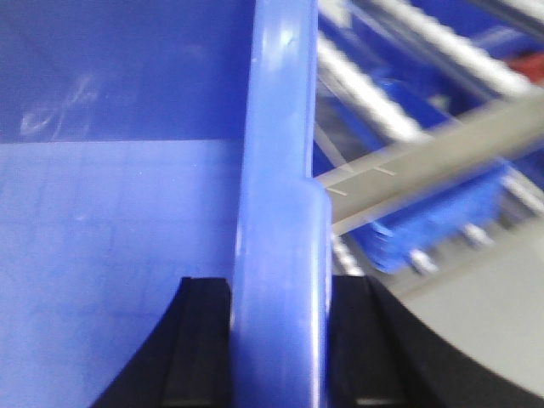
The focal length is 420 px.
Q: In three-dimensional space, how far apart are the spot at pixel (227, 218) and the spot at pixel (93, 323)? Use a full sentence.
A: Measured point to point, the spot at pixel (227, 218) and the spot at pixel (93, 323) are 4.2 inches apart.
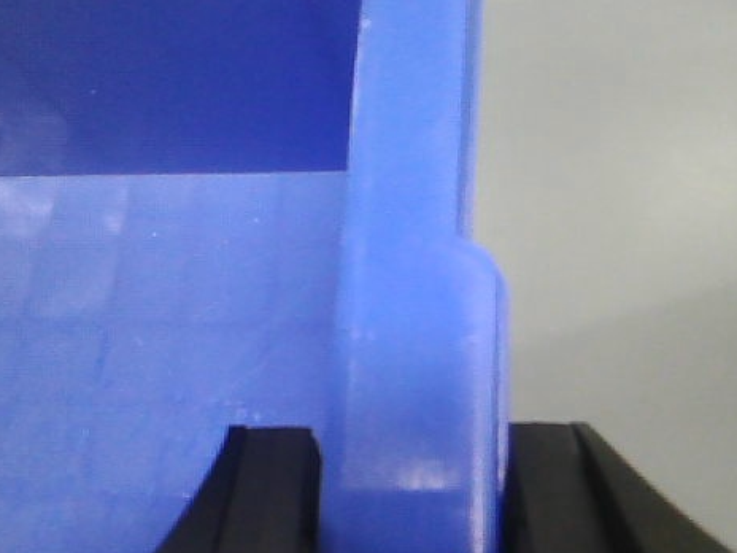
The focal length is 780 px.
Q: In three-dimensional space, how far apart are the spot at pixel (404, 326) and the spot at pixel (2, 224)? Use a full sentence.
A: Measured point to point, the spot at pixel (404, 326) and the spot at pixel (2, 224) are 10.5 inches apart.
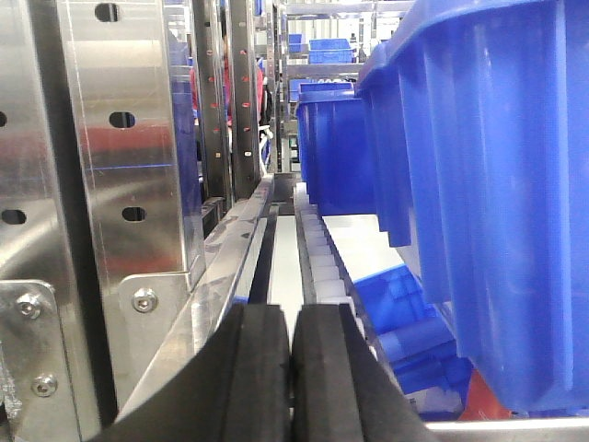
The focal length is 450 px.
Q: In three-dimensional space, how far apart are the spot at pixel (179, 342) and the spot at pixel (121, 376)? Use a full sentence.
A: Measured point to point, the spot at pixel (179, 342) and the spot at pixel (121, 376) are 3.4 inches apart.
